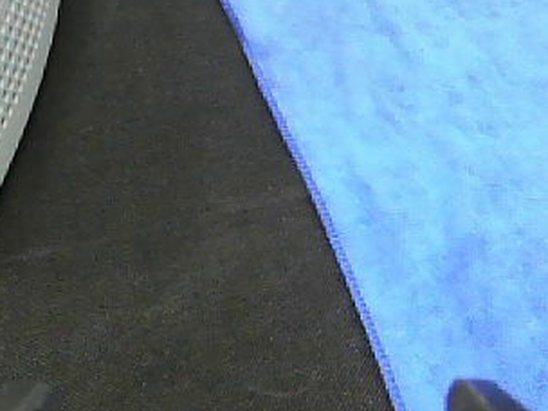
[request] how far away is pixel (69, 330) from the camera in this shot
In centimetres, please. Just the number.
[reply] 43.2
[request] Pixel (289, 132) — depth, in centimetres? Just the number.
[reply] 52.2
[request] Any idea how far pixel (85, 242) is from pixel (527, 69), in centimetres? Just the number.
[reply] 29.0
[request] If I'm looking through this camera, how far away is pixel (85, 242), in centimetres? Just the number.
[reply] 46.9
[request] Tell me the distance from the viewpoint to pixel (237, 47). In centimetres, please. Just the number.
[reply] 57.6
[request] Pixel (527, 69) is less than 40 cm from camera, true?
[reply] nope
